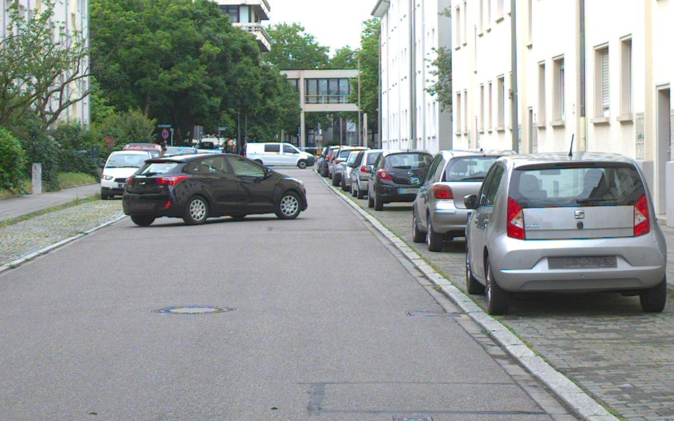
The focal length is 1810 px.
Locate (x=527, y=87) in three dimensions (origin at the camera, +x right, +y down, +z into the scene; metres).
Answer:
(5.10, -3.25, 48.45)

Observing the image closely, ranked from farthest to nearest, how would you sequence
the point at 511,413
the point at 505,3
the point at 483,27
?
the point at 483,27 > the point at 505,3 > the point at 511,413

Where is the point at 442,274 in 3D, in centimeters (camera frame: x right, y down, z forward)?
(128, 77, 2202)

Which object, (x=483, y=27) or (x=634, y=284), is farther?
(x=483, y=27)

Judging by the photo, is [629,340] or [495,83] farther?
[495,83]

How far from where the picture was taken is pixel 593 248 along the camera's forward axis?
1614cm

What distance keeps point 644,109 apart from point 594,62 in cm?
412

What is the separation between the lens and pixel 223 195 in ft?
120

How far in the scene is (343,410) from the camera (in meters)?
10.5

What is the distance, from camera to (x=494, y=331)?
50.8ft

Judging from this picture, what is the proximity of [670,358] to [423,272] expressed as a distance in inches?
372

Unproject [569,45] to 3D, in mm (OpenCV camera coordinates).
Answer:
(5156, -3626, 40127)

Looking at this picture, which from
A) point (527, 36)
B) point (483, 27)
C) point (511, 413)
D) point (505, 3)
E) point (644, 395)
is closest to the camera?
point (511, 413)

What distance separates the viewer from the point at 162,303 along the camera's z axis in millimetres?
17922

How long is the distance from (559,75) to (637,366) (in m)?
30.6

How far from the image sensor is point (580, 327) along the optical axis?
15.6 m

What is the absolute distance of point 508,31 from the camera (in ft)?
172

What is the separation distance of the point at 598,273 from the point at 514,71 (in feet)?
115

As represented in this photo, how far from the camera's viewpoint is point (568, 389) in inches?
453

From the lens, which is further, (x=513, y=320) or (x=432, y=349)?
(x=513, y=320)

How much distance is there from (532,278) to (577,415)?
18.1 feet

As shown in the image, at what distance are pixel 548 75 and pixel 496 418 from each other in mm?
33908

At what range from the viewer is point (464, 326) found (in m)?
15.8
